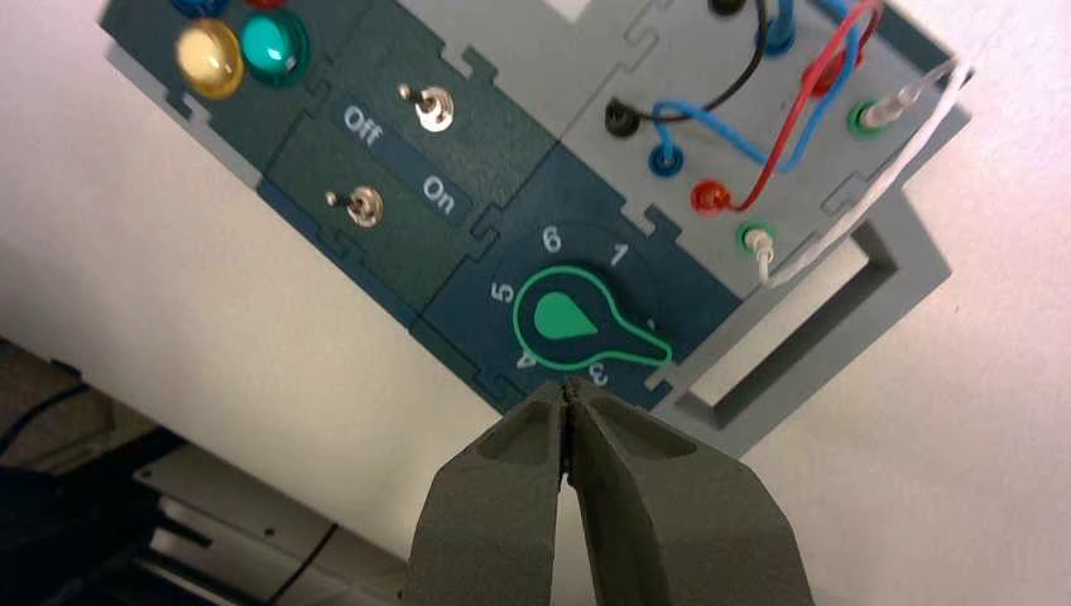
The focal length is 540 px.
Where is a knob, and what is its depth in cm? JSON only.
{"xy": [562, 320], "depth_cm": 21.0}
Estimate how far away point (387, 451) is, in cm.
36.7
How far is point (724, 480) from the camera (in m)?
0.080
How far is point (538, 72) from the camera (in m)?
0.214
